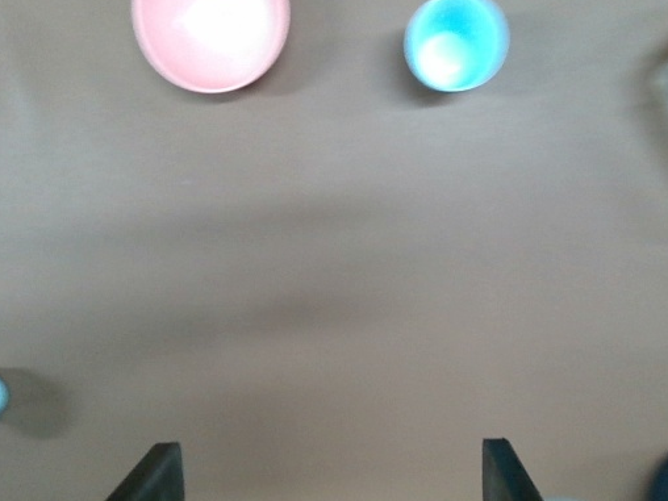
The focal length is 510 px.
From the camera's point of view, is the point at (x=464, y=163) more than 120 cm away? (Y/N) N
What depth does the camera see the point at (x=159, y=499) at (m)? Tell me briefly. From the lens, the point at (x=159, y=499) is about 0.133 m away.
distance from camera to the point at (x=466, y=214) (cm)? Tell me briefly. The point at (x=466, y=214) lies at roughly 52.2 cm from the camera.
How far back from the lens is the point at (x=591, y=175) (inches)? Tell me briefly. The distance between the lens and the point at (x=591, y=175) is 19.8 in.
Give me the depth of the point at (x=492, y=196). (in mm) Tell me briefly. The camera sees the point at (x=492, y=196) at a depth of 517 mm.
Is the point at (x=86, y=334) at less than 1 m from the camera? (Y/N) Y
